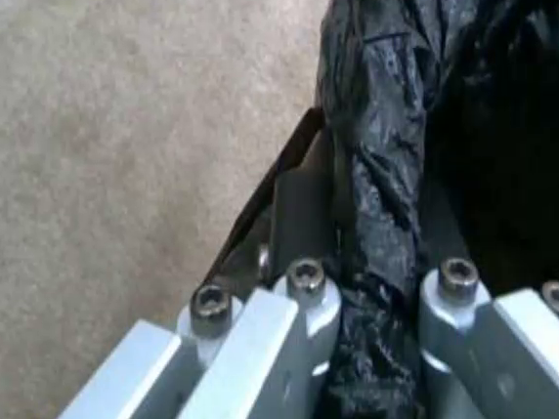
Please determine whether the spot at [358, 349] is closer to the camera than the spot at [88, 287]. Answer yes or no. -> yes
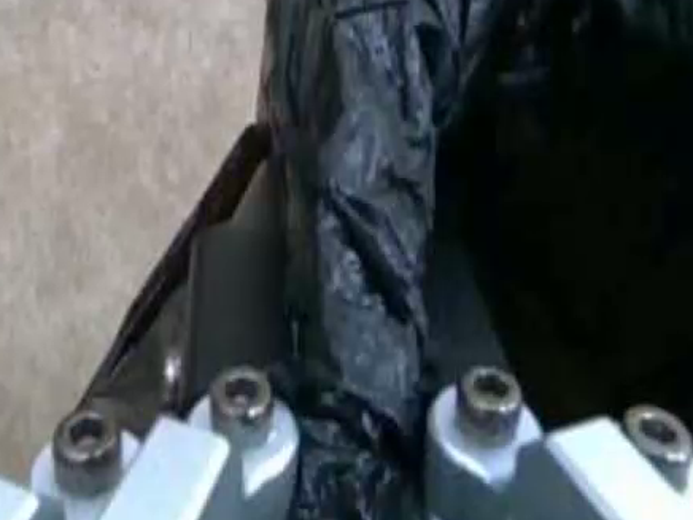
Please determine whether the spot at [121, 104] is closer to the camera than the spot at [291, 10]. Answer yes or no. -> no
